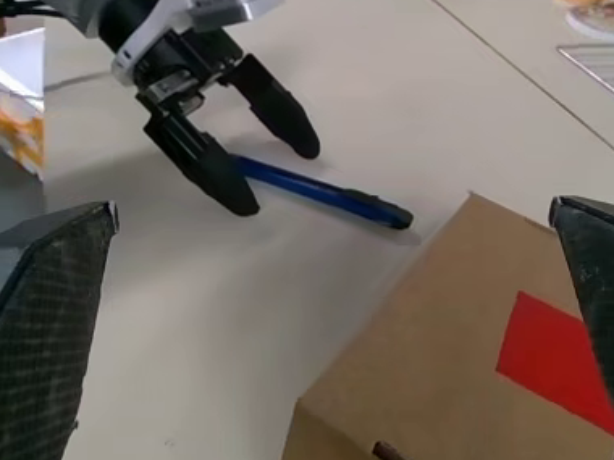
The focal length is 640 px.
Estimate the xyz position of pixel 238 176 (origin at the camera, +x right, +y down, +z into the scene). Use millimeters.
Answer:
(-36, -29, 334)

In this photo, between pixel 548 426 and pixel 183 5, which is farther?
pixel 183 5

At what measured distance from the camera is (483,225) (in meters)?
0.283

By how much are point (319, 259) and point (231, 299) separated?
0.054 meters

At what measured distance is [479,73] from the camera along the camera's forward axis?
53.7 centimetres

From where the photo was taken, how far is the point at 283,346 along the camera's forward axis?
11.49 inches

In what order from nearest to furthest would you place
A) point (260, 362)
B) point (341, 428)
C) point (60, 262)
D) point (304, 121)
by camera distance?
point (60, 262), point (341, 428), point (260, 362), point (304, 121)

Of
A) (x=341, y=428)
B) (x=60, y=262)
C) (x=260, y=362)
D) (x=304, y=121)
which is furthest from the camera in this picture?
(x=304, y=121)

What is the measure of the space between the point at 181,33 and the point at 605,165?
302mm

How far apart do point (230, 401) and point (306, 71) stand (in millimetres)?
301

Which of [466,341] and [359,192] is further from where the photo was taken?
[359,192]

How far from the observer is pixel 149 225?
13.54 inches

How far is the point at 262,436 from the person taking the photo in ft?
0.840

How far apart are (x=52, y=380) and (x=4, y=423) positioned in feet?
0.039

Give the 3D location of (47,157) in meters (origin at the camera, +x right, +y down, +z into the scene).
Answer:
(-0.152, -0.043, 0.371)

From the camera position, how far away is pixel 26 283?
7.2 cm

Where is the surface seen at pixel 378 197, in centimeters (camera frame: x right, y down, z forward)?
(4.1, -1.9, 36.5)

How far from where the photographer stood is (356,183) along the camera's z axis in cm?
39.4

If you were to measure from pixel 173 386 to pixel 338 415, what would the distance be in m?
0.095

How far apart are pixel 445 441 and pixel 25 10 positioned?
1.084 feet

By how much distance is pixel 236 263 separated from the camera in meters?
0.329

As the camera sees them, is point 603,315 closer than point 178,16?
Yes

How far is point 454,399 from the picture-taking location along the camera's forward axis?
0.207m
